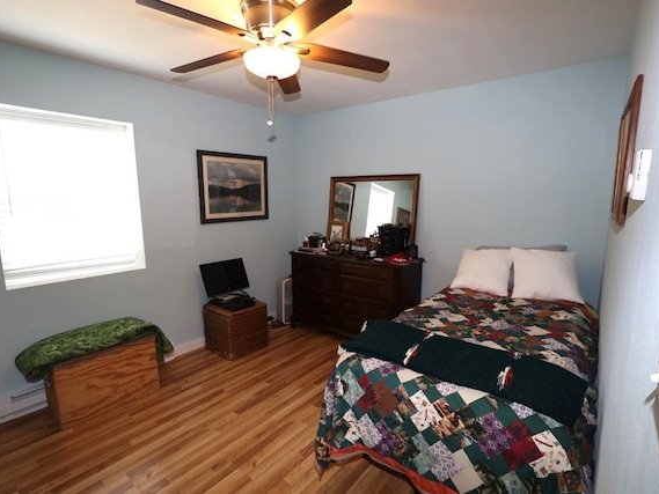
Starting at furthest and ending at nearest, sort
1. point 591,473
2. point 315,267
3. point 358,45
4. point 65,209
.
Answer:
point 315,267, point 65,209, point 358,45, point 591,473

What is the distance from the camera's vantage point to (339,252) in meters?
3.60

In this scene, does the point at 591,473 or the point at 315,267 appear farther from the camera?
the point at 315,267

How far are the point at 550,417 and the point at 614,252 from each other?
0.89 m

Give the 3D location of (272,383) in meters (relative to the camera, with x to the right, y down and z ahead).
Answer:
(-0.48, 1.15, 2.74)

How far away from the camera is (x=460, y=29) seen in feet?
6.31

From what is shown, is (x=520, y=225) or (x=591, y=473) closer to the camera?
(x=591, y=473)

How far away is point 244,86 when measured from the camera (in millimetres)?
2976

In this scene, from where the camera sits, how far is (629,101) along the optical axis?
61.4 inches

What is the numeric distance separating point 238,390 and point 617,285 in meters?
2.53

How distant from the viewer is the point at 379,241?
338 cm

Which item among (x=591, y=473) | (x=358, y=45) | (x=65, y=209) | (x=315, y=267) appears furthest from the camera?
(x=315, y=267)

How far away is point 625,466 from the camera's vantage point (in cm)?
70

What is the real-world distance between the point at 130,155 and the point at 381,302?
103 inches

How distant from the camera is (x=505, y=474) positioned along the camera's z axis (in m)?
1.30

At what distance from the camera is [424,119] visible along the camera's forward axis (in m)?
3.21

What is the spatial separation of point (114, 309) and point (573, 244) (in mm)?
3817

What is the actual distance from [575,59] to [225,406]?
11.9 feet

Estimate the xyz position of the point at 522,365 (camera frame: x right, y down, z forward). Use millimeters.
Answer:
(868, 531, 1465)

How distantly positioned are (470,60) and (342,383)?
2396 millimetres

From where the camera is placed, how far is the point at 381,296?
316 centimetres

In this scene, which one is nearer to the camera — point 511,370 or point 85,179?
point 511,370

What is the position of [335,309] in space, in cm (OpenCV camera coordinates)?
(6, 68, 354)
